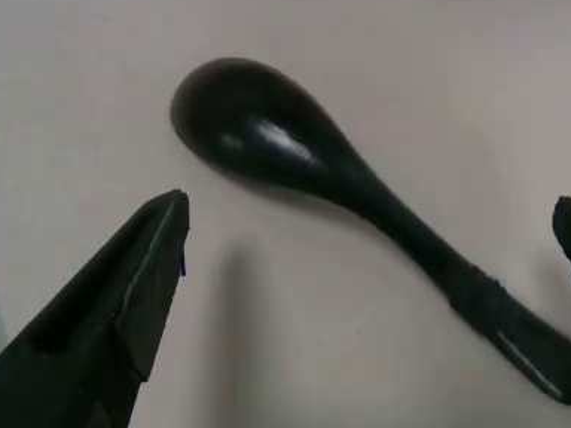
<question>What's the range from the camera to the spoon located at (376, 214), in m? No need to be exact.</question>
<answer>0.16 meters</answer>
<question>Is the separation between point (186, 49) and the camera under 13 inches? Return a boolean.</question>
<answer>True</answer>
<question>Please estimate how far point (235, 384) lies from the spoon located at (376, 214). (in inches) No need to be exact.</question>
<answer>3 inches</answer>
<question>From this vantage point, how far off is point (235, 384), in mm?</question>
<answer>169 millimeters</answer>
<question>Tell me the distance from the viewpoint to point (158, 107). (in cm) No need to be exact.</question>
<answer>20 centimeters</answer>
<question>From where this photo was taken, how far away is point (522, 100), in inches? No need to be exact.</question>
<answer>8 inches</answer>
